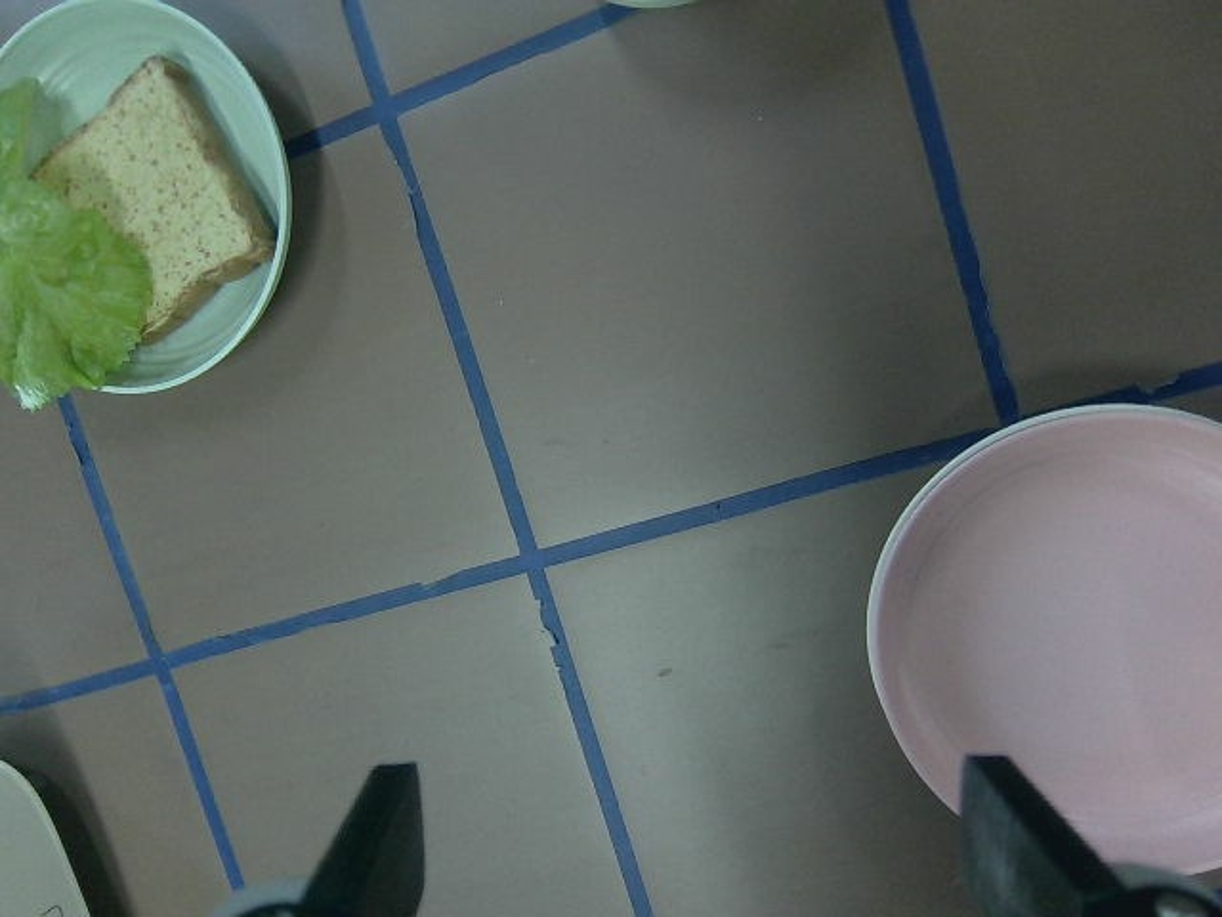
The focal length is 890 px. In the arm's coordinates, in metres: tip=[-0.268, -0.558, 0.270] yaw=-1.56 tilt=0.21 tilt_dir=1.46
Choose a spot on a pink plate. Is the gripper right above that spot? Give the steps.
Pink plate: at (1070, 633)
Spot straight below the gripper: (765, 527)
Gap right in the image ≈ 0.139 m
Gap up in the image ≈ -0.046 m
Image right, in the arm's axes = (cos(yaw), sin(yaw)) = (cos(-1.56), sin(-1.56)) = (0.011, -1.000)
Image up, in the arm's axes = (-sin(yaw), cos(yaw)) = (1.000, 0.011)
Move = gap right * image right + gap up * image up = 0.139 * (0.011, -1.000) + (-0.046) * (1.000, 0.011) = (-0.044, -0.140) m
Target = tip + move = (-0.268, -0.558) + (-0.044, -0.140) = (-0.312, -0.698) m
Distance to move = sqrt((-0.044)^2 + (-0.140)^2) = 0.147 m
Lined up (within 0.02 m)? 0.147 >= 0.02, so no
